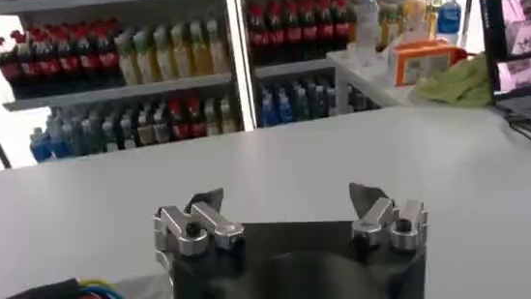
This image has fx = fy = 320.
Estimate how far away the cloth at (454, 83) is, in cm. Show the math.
True size: about 8.8 cm
Edge pixels: (449, 69), (464, 107)
Apparent size = sqrt((464 - 449)^2 + (107 - 69)^2) = 41 px
Distance = focal length * true size / apparent size = 320 * 8.8 / 41 = 68.7 cm
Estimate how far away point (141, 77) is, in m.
1.300
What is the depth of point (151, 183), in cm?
50.4
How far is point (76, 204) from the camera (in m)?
0.471
